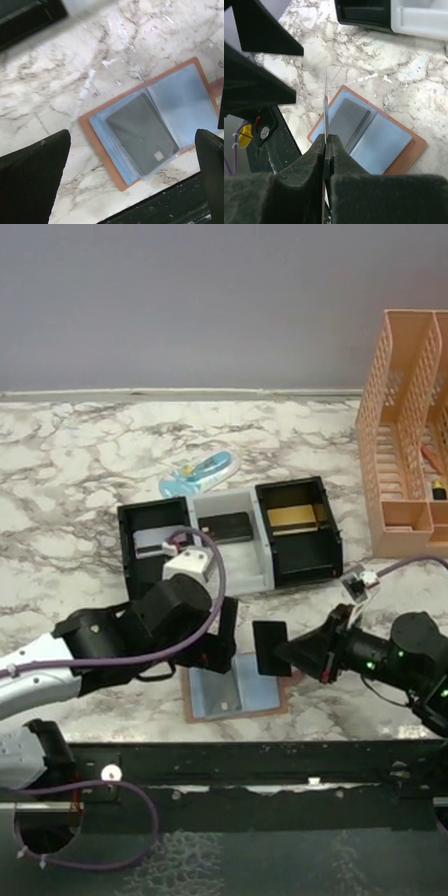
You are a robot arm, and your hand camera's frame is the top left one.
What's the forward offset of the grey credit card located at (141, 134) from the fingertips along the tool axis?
5.6cm.

